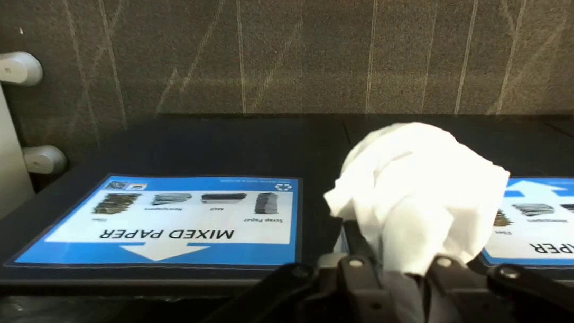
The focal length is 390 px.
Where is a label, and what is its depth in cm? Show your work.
Location: (212, 221)
Edges: (62, 220), (297, 221)
Span in the image = √((297 − 62)² + (221 − 220)²) = 235 px
Physical span ≈ 28.0 cm
Distance from the camera = focal length × physical span ÷ span in the image = 390 × 28.0 ÷ 235 = 46.5 cm
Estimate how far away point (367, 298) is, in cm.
9.9
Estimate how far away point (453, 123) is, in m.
0.872
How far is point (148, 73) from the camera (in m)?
0.914
